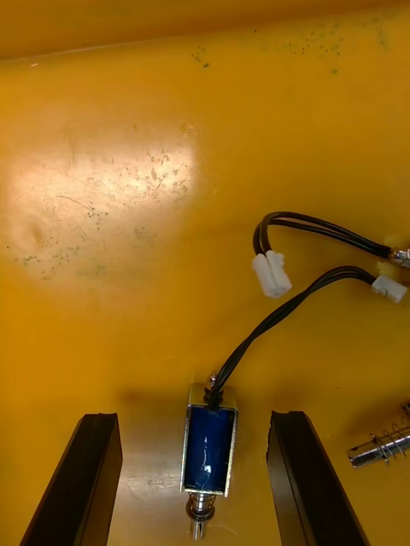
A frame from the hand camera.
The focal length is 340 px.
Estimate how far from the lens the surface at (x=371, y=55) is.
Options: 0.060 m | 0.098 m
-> 0.098 m
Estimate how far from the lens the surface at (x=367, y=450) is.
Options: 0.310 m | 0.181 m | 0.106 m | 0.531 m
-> 0.106 m
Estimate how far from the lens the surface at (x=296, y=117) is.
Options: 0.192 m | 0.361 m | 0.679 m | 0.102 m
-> 0.102 m
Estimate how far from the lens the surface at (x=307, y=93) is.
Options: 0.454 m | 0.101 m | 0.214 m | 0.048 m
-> 0.101 m
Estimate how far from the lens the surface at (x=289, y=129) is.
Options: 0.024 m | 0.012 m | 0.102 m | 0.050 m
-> 0.102 m
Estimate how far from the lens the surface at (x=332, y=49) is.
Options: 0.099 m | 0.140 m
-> 0.099 m
